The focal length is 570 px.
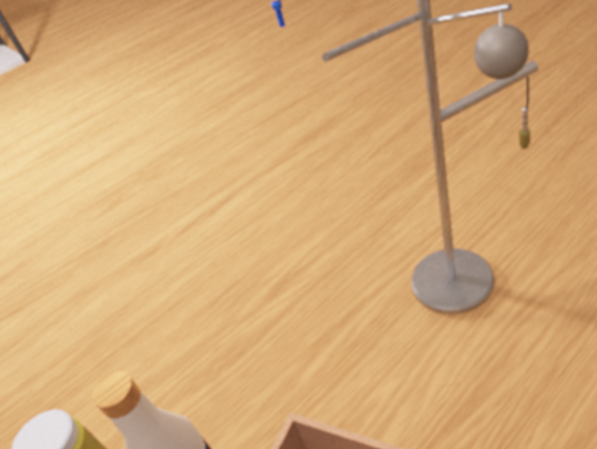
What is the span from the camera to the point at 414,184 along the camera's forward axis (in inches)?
34.90

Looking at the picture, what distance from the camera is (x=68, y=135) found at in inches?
50.87

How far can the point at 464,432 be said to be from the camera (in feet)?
1.90

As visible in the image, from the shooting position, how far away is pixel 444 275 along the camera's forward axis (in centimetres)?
72.0

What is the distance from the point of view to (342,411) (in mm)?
635

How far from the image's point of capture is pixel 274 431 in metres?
0.64

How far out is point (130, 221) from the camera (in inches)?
39.37

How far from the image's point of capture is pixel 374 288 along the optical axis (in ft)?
2.47
